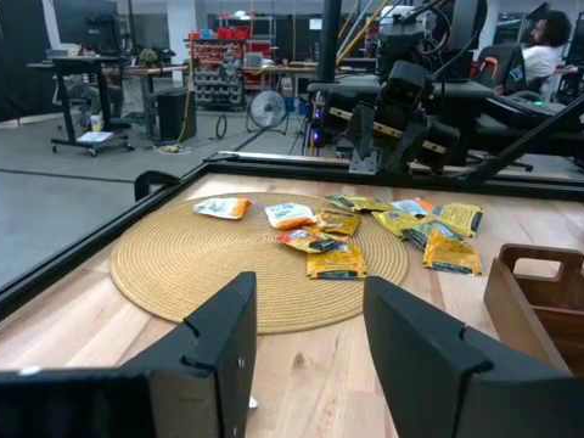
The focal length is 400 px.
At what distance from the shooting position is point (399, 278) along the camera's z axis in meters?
0.42

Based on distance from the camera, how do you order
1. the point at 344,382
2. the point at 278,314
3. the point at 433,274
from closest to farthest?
the point at 344,382, the point at 278,314, the point at 433,274

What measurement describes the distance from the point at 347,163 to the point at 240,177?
0.645ft

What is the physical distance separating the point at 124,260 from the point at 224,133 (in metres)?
3.30

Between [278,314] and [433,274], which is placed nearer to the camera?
[278,314]

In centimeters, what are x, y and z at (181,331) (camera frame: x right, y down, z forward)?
(-2.0, 2.1, 7.1)

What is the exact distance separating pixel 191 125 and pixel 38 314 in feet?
11.24

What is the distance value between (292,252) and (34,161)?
3.20 metres

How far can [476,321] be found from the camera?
1.186 ft

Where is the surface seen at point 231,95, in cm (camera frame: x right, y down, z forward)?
(-60.8, -123.9, 394.7)

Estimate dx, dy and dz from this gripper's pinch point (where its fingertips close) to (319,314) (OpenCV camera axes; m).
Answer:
(0.018, 0.068, 0.255)

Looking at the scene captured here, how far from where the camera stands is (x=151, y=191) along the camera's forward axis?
2.112ft

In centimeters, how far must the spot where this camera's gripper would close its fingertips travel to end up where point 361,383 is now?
21.5

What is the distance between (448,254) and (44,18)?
4457mm

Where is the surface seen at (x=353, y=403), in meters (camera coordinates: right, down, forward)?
(0.043, 0.130, 0.277)

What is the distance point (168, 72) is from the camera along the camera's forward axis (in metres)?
3.61

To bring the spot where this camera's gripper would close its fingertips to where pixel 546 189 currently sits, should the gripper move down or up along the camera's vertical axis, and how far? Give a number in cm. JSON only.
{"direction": "up", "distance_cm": 6.9}

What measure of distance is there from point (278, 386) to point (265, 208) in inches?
12.43

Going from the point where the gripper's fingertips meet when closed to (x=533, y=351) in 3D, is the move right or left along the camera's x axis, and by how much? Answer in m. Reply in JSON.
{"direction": "right", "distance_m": 0.163}

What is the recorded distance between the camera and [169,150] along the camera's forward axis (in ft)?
10.52

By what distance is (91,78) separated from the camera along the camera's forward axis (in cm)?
353.7

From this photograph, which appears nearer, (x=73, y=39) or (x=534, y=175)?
(x=534, y=175)

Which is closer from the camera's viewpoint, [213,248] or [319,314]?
[319,314]

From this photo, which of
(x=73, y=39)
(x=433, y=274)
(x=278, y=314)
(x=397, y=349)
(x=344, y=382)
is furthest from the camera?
(x=73, y=39)

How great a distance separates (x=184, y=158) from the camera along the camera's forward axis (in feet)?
9.90

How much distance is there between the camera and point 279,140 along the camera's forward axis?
3.37m

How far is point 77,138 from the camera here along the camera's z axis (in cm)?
340.7
